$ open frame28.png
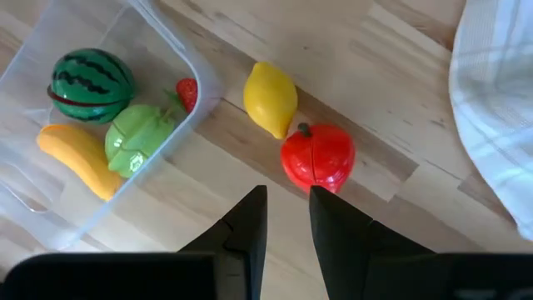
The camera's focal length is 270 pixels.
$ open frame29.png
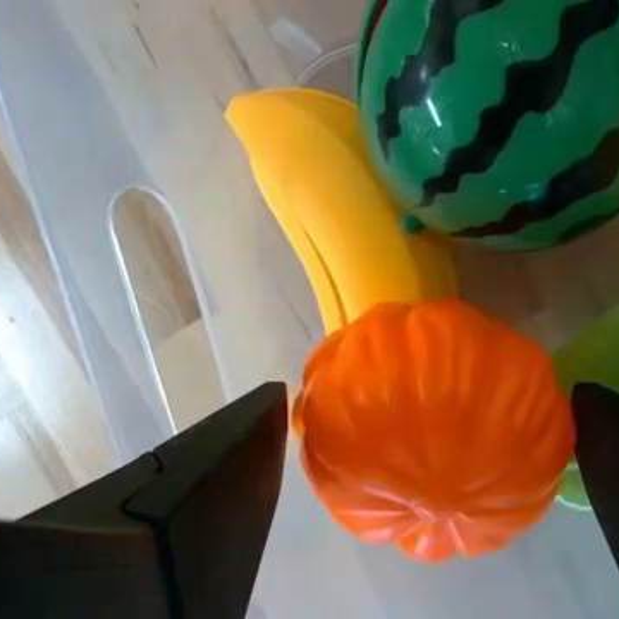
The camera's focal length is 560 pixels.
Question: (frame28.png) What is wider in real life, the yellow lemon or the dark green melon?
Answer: The dark green melon.

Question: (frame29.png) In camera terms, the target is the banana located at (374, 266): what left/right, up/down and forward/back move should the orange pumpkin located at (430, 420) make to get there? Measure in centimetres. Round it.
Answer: Left by 1 cm; up by 3 cm; forward by 3 cm.

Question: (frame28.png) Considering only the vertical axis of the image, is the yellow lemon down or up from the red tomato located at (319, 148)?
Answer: Up.

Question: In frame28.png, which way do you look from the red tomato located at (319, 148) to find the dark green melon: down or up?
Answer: Up.

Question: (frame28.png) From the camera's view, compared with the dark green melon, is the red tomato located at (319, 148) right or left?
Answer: Right.

